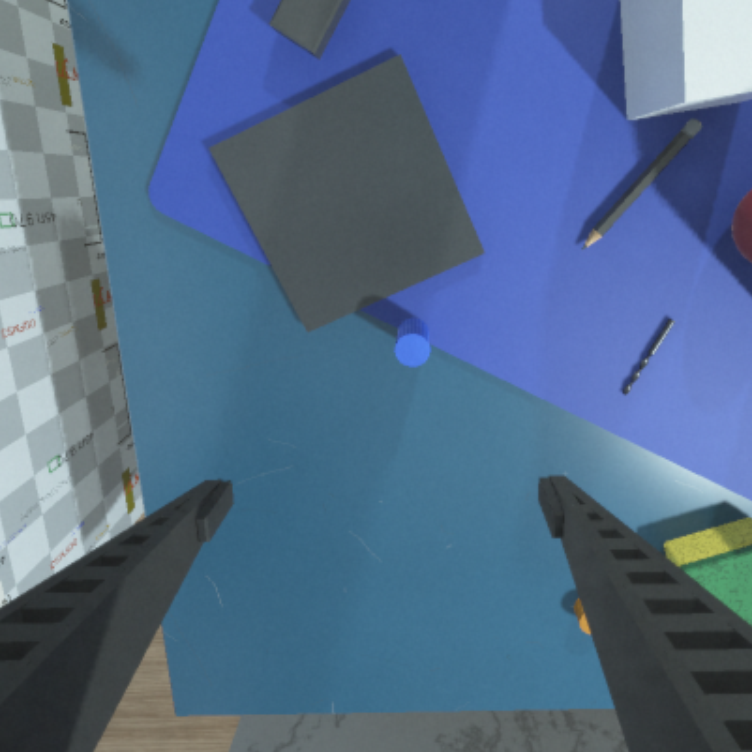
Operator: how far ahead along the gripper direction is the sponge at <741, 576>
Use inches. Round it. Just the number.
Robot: 6
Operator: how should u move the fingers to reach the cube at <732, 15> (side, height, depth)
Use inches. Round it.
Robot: right: 5, up: 5, forward: 4
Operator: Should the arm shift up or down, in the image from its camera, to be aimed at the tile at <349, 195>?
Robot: up
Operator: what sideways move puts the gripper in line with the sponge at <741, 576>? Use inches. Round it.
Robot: right: 8
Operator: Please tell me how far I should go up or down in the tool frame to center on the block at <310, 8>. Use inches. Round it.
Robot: up: 6
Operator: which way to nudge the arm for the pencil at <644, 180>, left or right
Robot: right
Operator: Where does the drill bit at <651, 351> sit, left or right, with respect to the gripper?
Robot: right
